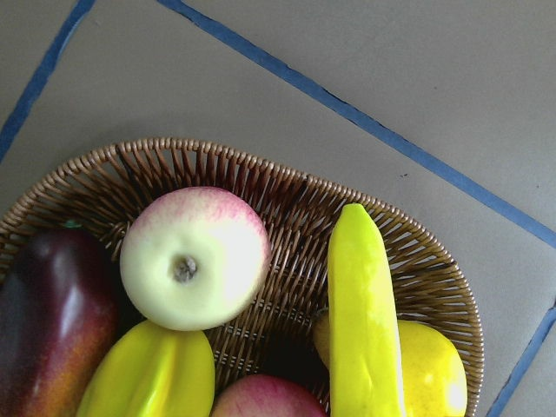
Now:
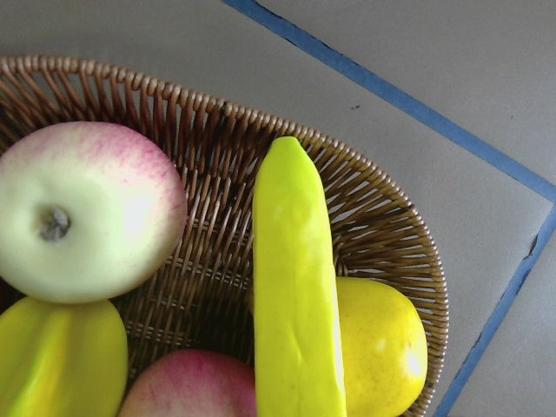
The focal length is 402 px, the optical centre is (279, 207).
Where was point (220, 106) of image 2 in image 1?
[303, 178]
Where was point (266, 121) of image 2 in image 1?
[338, 190]
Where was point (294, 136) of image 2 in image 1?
[360, 203]
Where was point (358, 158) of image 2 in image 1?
[410, 222]
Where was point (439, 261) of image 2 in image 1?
[476, 310]
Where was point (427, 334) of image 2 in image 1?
[466, 372]
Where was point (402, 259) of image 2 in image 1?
[444, 306]
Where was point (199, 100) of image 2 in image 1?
[287, 173]
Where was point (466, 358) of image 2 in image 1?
[497, 397]
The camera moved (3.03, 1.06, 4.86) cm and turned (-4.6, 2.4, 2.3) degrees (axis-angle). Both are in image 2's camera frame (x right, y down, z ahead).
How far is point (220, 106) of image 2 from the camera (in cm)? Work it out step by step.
Match in image 1: (303, 178)
Lens distortion: small
With the camera's turn undone = (303, 178) rotated by (4.6, -2.4, -2.3) degrees = (284, 145)
Shift in x = 284 - 220 = 64 px
Pixels from centre = 284 - 279 = 5 px
Depth = (focal length * move right - pixels from centre * move ahead) / shift = (402 * 3.03 - 5 * 4.86) / 64 = (1218.06 - 24.3) / 64 = 1193.76 / 64 = 18.7 cm
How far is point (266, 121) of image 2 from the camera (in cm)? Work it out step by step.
Match in image 1: (338, 190)
Lens distortion: small
With the camera's turn undone = (338, 190) rotated by (4.6, -2.4, -2.3) degrees = (320, 156)
Shift in x = 320 - 266 = 54 px
Pixels from centre = 320 - 279 = 41 px
Depth = (focal length * move right - pixels from centre * move ahead) / shift = (402 * 3.03 - 41 * 4.86) / 54 = (1218.06 - 199.26) / 54 = 1018.8 / 54 = 18.9 cm
